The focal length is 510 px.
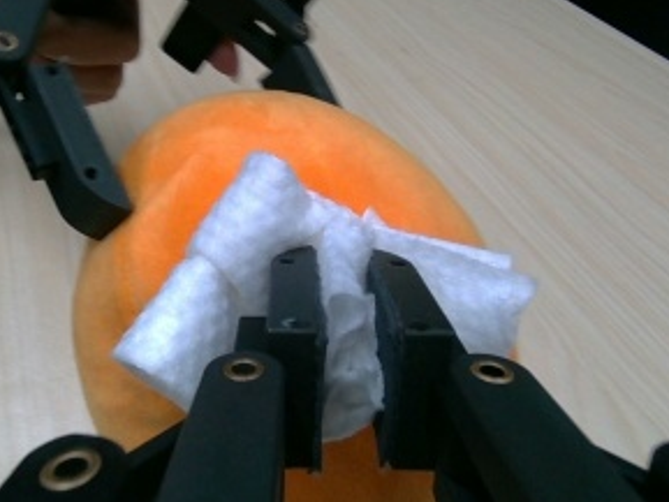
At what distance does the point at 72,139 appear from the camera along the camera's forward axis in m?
0.119

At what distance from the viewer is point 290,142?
0.130 m

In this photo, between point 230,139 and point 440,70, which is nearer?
point 230,139

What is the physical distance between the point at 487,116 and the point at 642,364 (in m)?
0.203

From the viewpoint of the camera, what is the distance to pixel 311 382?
0.072 meters

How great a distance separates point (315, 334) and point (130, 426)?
57mm

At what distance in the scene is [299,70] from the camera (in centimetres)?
17.6

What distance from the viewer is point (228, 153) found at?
0.126 m

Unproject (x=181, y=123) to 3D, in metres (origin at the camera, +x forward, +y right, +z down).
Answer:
(0.134, -0.042, -0.035)

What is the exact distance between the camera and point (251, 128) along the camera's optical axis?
130 millimetres

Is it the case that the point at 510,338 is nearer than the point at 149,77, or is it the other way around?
the point at 510,338

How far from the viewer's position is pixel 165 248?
0.354 ft

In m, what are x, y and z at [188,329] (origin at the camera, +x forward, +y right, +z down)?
(0.079, -0.023, 0.013)

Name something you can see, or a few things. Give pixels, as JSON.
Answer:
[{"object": "white wipe", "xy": [260, 262]}]

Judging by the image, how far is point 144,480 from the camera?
60 millimetres

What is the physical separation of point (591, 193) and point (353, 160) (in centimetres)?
26.3

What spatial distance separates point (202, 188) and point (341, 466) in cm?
6.8

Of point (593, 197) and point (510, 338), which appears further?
point (593, 197)
